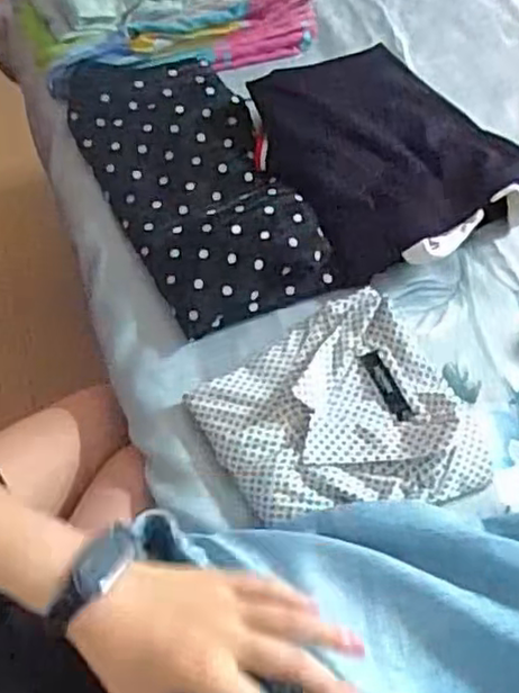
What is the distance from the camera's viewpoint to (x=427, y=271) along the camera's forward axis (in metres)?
0.701

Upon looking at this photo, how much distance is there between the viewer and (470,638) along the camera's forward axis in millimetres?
547

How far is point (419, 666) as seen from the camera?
1.800 feet

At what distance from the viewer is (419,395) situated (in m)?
0.639

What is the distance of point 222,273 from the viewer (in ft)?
2.214

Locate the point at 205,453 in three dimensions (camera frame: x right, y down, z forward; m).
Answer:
(-0.046, 0.089, 0.623)

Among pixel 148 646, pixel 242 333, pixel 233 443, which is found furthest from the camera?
pixel 242 333

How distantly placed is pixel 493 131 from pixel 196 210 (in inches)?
14.07

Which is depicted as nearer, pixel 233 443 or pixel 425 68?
pixel 233 443

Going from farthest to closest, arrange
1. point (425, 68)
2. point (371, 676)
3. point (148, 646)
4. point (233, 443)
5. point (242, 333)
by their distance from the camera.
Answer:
point (425, 68) > point (242, 333) > point (233, 443) > point (371, 676) > point (148, 646)

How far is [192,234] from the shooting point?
2.264 ft

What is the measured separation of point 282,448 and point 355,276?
0.191 meters

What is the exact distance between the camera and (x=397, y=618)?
1.822 feet

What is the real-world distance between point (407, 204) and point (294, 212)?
11.3 centimetres

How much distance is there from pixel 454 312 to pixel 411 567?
253 millimetres

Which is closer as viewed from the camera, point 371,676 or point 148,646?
point 148,646

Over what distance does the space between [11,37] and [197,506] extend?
632mm

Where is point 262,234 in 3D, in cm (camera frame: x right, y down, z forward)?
(0.3, -10.6, 68.1)

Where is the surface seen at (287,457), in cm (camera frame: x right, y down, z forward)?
(2.2, 8.9, 60.5)

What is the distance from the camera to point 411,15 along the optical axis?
90.1cm

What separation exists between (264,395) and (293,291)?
11.4 centimetres

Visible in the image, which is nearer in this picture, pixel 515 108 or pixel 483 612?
pixel 483 612

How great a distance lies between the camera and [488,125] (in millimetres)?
816
